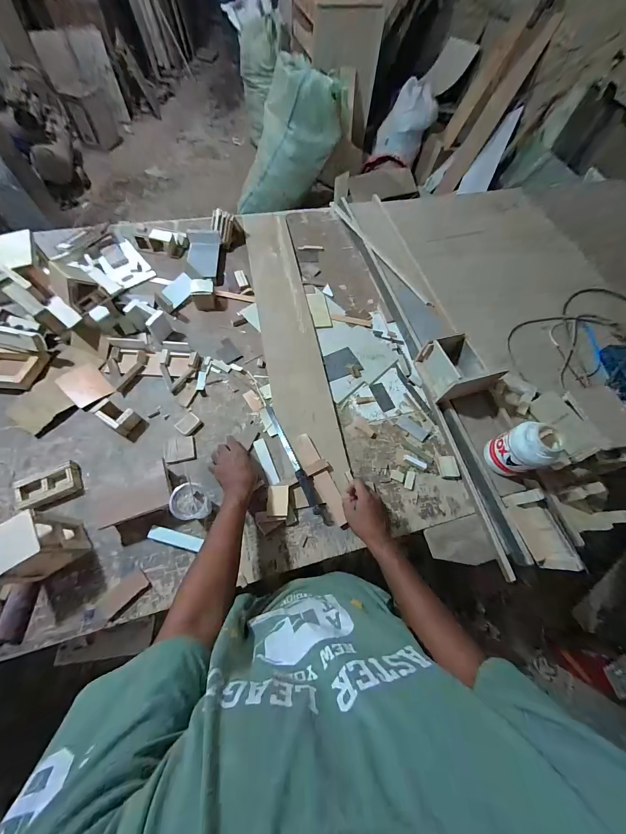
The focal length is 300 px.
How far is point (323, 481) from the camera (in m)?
0.69
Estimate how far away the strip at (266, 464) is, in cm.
71.7
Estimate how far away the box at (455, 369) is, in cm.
76.1
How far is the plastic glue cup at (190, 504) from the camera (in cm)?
62.7
